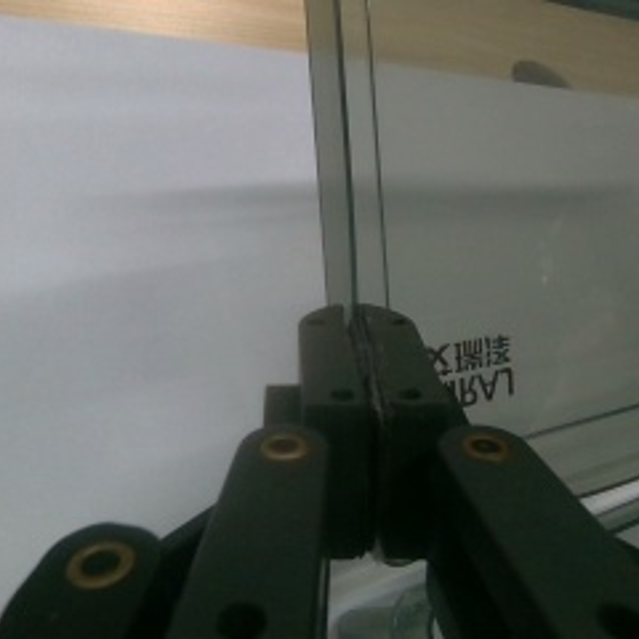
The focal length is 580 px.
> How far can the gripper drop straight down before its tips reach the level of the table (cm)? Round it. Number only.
4
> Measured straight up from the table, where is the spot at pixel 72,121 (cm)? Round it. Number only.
0
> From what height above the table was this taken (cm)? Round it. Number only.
13
